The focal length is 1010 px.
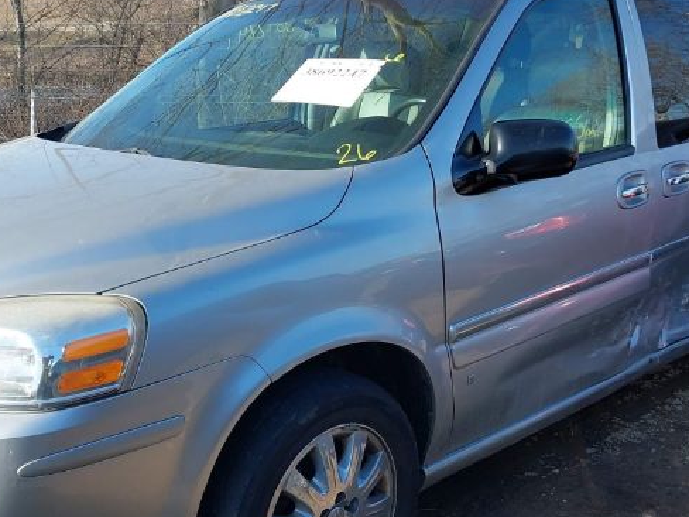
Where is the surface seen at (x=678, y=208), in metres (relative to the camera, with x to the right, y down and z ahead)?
(1.31, -0.20, 4.03)

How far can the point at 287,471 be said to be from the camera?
8.68 feet

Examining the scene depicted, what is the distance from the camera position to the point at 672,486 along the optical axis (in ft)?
12.8

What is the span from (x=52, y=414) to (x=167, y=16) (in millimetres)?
9745

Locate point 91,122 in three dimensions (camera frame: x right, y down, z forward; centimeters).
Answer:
(-99, -53, 392)

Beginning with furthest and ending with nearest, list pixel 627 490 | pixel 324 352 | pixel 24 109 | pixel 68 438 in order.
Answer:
1. pixel 24 109
2. pixel 627 490
3. pixel 324 352
4. pixel 68 438

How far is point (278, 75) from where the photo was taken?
3643 mm

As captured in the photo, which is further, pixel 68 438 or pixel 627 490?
pixel 627 490

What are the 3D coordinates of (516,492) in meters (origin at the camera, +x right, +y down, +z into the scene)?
(0.65, 0.89, 3.84)

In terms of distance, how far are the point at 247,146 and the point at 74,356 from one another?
1.23 meters

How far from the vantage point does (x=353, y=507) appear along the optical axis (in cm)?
288

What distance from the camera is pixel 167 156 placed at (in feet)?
10.9

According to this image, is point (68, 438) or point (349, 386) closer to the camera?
point (68, 438)

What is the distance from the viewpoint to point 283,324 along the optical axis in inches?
102

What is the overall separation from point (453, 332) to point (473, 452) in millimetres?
489

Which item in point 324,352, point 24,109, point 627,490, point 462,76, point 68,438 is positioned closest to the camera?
point 68,438

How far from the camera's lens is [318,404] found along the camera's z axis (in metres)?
2.67

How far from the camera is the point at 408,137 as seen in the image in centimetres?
313

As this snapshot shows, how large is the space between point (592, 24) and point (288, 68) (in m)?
1.18

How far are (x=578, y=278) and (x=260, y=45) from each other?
1486mm

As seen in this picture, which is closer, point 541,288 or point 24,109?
point 541,288

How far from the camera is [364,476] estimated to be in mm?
2914

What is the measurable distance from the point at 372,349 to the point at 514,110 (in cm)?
102
